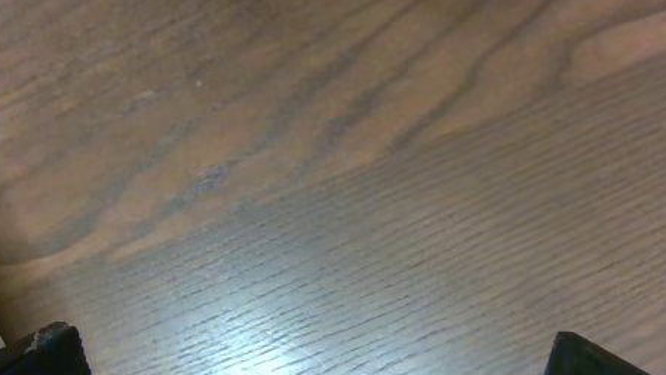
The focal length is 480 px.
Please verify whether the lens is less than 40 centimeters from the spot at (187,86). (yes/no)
yes
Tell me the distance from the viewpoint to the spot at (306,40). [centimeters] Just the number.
20.9
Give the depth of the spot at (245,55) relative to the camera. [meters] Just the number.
0.210
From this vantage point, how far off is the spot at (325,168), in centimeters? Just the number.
21.8
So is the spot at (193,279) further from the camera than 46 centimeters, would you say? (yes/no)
no
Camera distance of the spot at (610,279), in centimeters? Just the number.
22.6
